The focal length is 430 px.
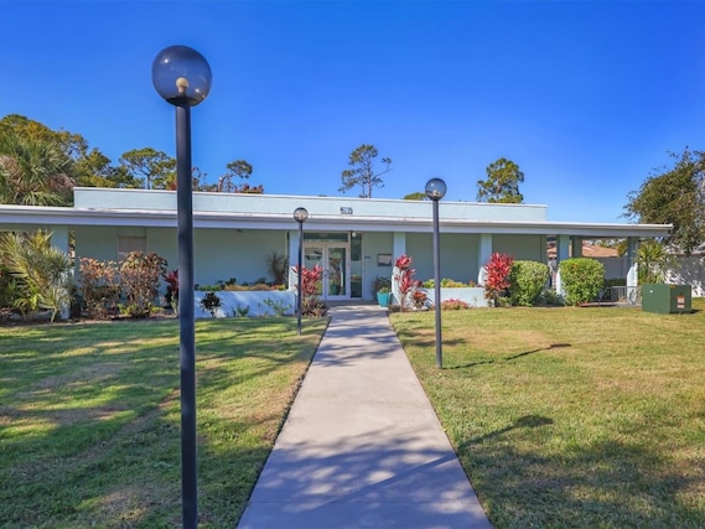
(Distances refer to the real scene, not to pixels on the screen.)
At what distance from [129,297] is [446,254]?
1145 cm

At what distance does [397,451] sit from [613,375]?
420cm

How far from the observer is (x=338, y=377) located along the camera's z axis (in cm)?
607

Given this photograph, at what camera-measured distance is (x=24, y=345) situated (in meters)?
8.41

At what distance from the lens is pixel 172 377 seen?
19.7 feet

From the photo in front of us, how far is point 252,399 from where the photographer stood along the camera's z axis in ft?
16.3

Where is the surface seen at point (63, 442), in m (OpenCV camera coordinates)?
(-2.55, 1.58, 3.80)

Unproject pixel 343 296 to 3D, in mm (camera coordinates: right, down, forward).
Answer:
(-342, 1272, 16954)

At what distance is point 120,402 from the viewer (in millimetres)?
4961

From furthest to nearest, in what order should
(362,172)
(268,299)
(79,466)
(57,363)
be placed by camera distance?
(362,172) → (268,299) → (57,363) → (79,466)

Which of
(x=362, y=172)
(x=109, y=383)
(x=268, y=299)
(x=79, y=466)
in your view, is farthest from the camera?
(x=362, y=172)

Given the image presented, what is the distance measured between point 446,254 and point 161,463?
15.1 m

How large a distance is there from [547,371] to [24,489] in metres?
6.18

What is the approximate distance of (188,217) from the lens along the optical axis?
2.26 meters

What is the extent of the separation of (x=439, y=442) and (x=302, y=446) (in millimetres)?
1206

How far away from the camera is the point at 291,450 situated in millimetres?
3644

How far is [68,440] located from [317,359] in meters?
3.83

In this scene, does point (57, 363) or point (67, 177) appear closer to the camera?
point (57, 363)

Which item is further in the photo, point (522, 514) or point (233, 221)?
point (233, 221)

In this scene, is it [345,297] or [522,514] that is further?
[345,297]

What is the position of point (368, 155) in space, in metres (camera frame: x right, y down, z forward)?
(1.66, -11.20, 44.00)

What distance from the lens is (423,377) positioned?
5.96 metres

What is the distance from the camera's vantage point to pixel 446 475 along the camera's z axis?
3.21 meters
